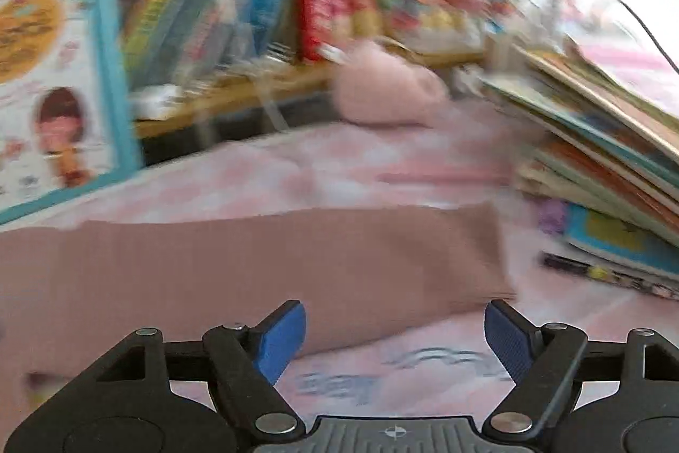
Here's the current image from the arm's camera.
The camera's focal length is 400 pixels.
[INFO] the pink plush measured length: 0.105 m
[INFO] the pink plush camera depth: 0.358 m
[INFO] the pink plush measured width: 0.069 m
